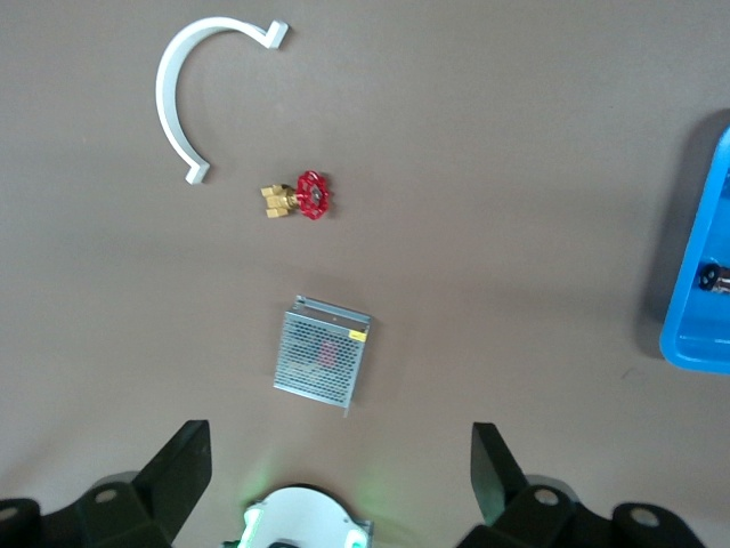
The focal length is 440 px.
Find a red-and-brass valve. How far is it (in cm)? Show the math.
Pixel: (310, 196)
Edge pixels: (267, 207), (328, 191)
Apparent size = sqrt((328 - 267)^2 + (207 - 191)^2) = 63 px
Physical size: about 7.1 cm
Distance = focal length * physical size / apparent size = 440 * 7.1 / 63 = 49.6 cm
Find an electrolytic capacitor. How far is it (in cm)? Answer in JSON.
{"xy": [713, 276], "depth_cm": 43.7}
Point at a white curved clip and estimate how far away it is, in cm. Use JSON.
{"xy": [201, 29], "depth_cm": 45.2}
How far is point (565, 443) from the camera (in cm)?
55.6
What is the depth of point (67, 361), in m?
0.653
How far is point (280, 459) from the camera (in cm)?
64.6
